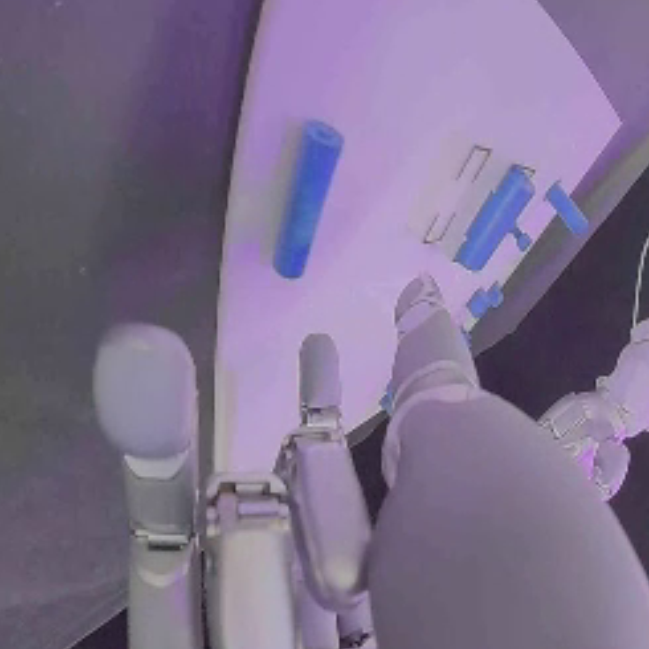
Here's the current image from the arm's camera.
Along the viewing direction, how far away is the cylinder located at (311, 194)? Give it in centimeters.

12.4 cm.

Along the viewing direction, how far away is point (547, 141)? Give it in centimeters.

22.4 cm.

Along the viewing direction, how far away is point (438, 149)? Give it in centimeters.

17.0 cm.

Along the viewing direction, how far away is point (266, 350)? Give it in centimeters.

20.0 cm.

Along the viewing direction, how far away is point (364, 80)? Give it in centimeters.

12.1 cm.

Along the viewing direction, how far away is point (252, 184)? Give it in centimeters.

12.6 cm.

